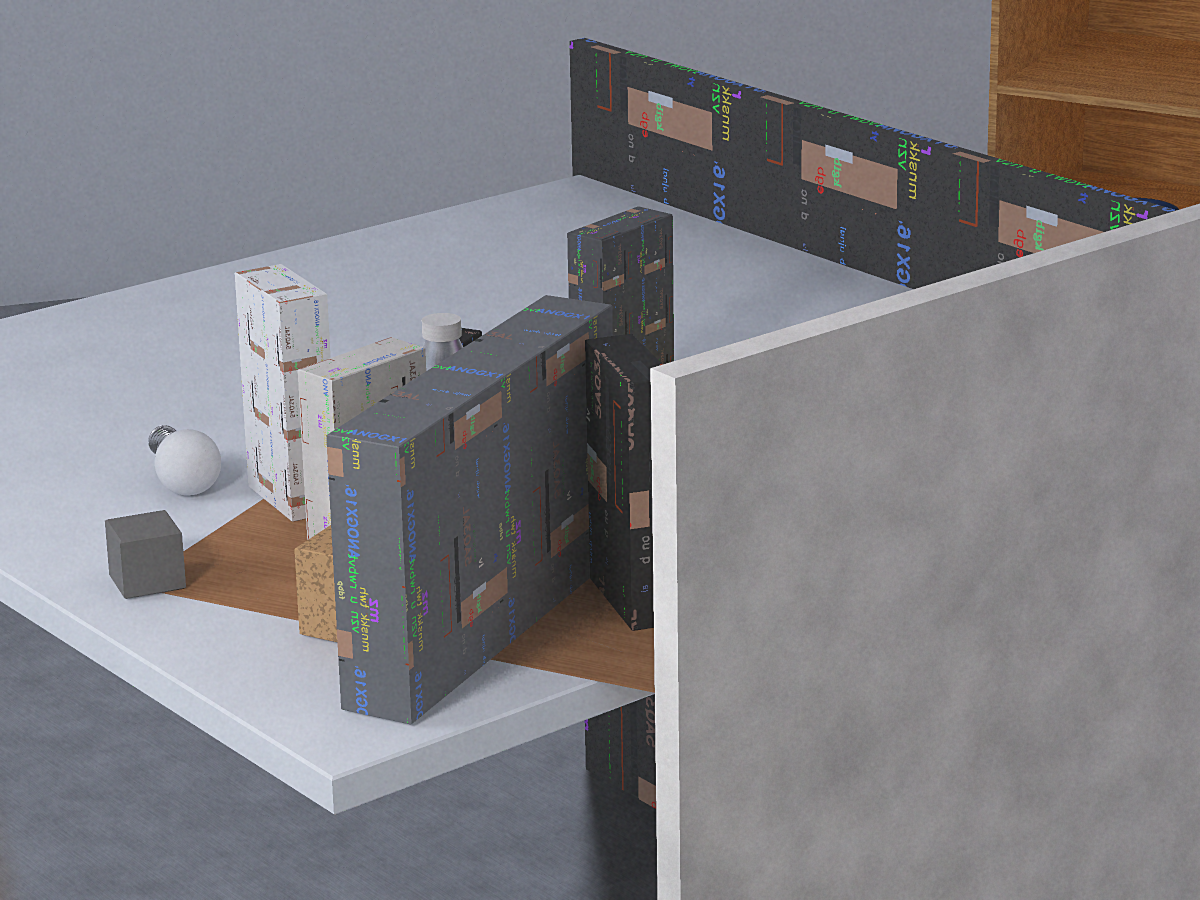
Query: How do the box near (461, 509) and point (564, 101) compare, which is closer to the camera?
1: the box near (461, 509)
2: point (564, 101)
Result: 1
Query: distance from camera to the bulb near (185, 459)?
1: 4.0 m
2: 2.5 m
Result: 2
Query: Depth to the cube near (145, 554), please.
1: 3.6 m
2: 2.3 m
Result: 2
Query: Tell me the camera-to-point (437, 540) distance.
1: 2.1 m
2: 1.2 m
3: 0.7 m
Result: 1
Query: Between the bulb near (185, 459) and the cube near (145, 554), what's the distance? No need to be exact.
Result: 0.2 m
